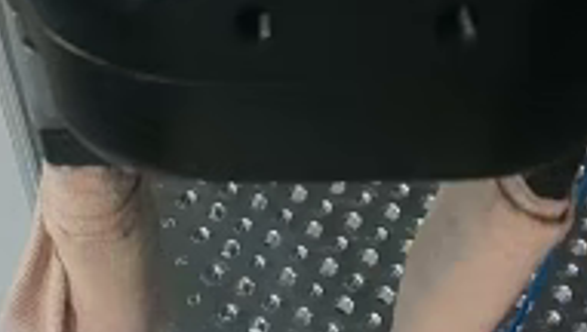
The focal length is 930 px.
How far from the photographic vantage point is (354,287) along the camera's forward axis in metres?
0.414

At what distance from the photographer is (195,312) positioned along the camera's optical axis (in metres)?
0.393

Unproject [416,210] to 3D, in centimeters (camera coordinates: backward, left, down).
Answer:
(-44.4, -5.8, 2.1)

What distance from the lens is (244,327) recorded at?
15.45 inches

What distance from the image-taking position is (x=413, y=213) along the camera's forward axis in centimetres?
44.2

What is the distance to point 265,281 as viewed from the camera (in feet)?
1.335

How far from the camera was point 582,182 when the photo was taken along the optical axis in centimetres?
46.8

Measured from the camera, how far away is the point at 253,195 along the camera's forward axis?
16.98 inches

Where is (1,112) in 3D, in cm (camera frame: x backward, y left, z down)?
(-45.4, 14.3, -2.6)

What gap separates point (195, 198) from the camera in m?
0.425

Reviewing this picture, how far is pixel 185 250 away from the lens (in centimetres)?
40.9
